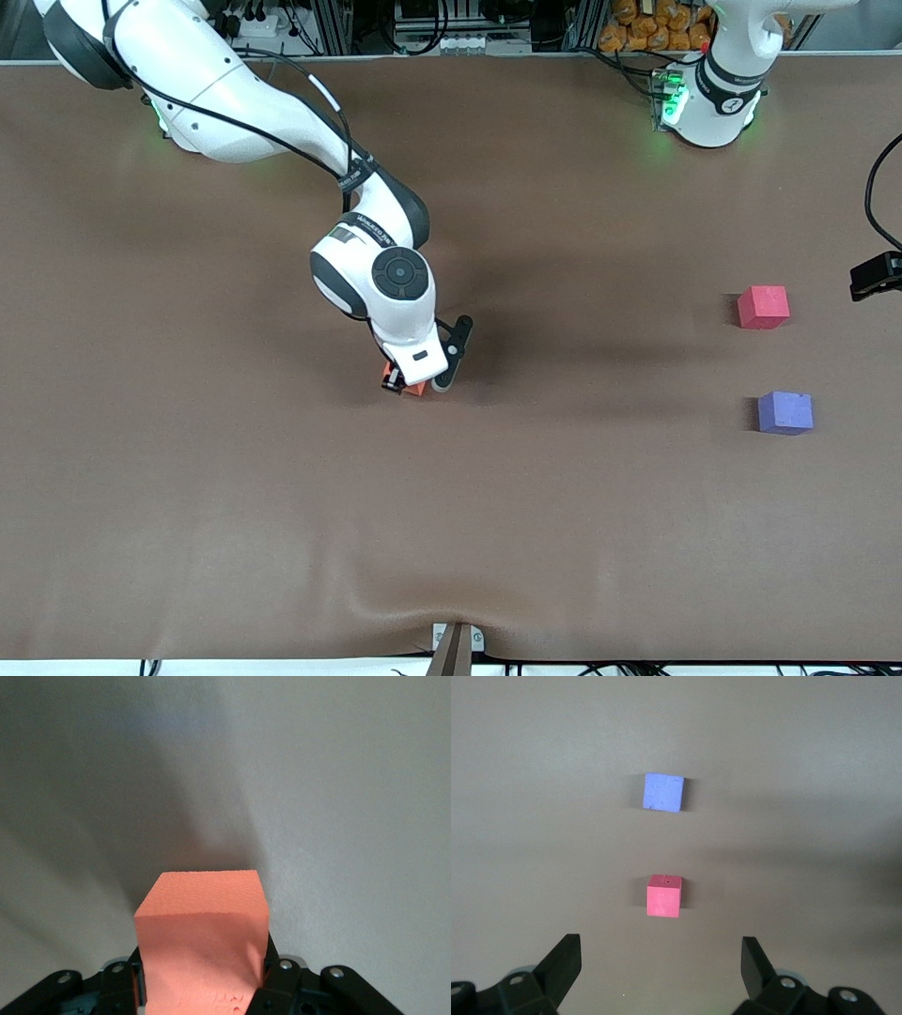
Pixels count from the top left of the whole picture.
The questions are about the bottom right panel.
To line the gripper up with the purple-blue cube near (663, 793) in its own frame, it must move 13 centimetres up.
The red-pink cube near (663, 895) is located 34 centimetres from the end effector's fingertips.
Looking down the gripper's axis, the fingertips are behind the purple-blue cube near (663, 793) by 30 centimetres.
